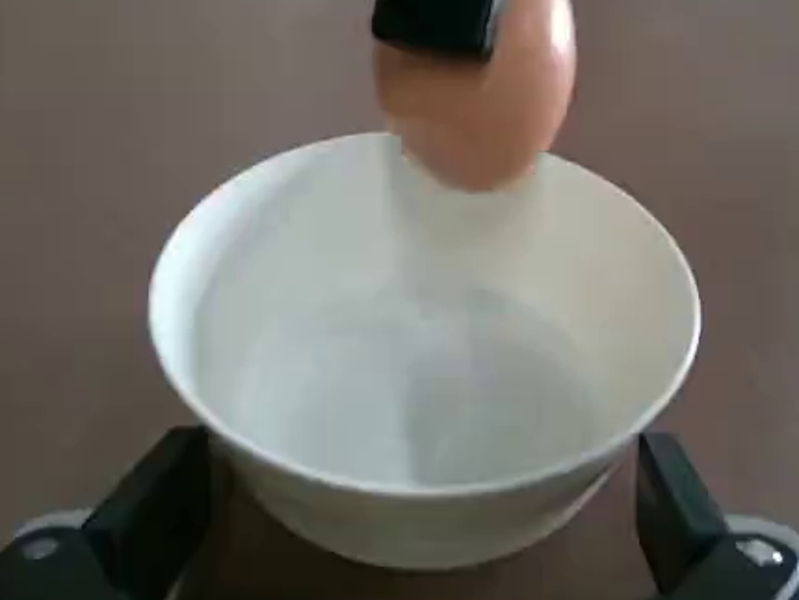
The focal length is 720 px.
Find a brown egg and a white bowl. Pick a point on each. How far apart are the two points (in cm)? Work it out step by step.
Brown egg: at (474, 121), depth ≈ 16.0 cm
White bowl: at (426, 363), depth ≈ 18.9 cm
Offset across the image ≈ 6.1 cm
Depth offset = 18.9 − 16.0 = 2.9 cm
Total distance = √(offset across the image² + depth offset²) = √(6.1² + 2.9²) = 6.8 cm
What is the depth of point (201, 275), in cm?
15.9
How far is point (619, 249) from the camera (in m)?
0.18
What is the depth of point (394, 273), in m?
0.20
